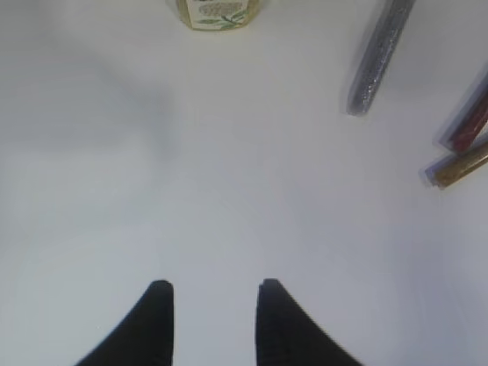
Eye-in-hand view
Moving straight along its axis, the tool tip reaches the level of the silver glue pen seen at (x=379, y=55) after 9.5 inches.
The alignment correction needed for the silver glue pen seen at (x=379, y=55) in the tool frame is 4.9 inches right and 2.2 inches up.
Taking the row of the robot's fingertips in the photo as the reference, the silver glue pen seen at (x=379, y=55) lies above it.
